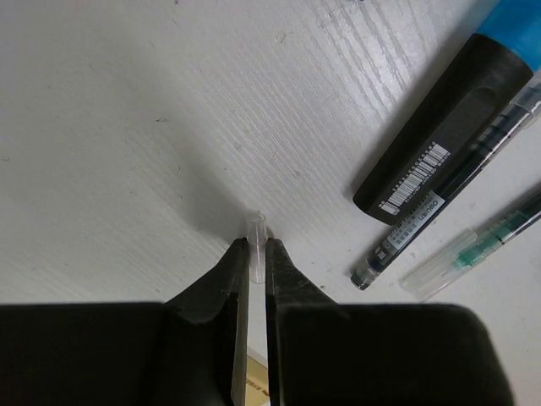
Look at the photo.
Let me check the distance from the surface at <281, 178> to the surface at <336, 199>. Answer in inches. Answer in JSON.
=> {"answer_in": 1.0}
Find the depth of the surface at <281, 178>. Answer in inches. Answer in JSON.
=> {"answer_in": 5.3}
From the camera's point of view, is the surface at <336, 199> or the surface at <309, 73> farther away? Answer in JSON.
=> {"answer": "surface at <336, 199>"}
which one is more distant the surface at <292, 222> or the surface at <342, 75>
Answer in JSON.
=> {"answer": "surface at <292, 222>"}
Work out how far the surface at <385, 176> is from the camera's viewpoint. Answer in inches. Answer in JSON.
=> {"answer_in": 5.1}
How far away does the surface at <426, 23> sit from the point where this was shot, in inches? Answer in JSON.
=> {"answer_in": 4.4}
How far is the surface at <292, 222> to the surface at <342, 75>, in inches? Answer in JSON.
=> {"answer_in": 2.5}
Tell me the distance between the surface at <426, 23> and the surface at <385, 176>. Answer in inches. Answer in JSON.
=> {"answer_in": 2.1}
